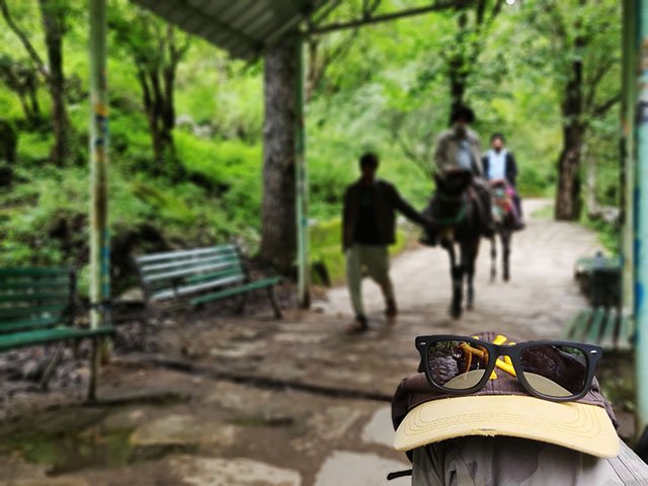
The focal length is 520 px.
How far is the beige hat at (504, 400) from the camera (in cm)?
89.6
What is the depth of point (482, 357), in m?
0.961
